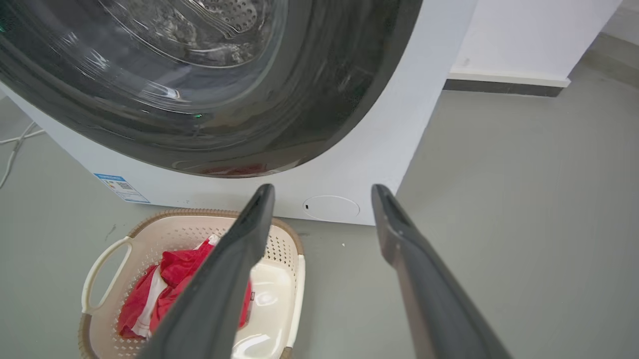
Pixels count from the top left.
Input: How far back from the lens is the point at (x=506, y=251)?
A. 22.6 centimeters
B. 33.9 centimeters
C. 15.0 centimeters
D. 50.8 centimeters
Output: D
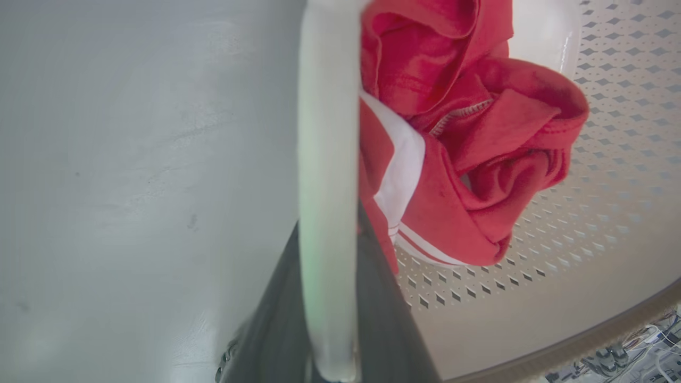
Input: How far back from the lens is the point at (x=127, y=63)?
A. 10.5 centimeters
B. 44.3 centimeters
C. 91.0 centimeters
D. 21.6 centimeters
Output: D
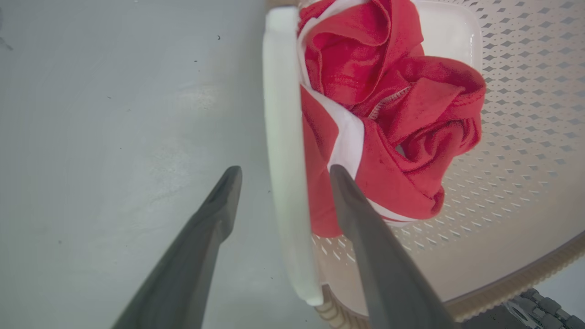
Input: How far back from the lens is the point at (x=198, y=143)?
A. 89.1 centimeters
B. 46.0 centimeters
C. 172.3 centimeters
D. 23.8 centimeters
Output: D
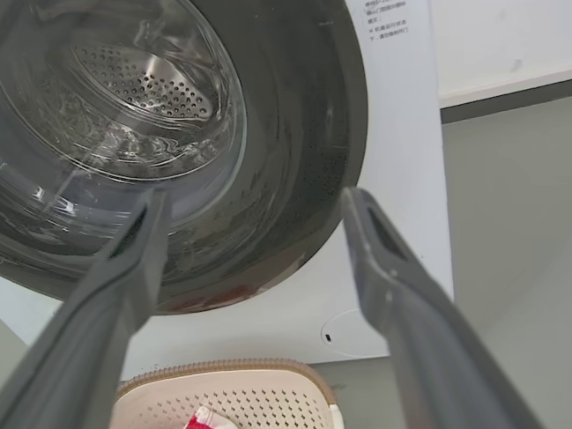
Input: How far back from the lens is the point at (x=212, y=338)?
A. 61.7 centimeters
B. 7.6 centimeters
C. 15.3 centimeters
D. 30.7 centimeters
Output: A
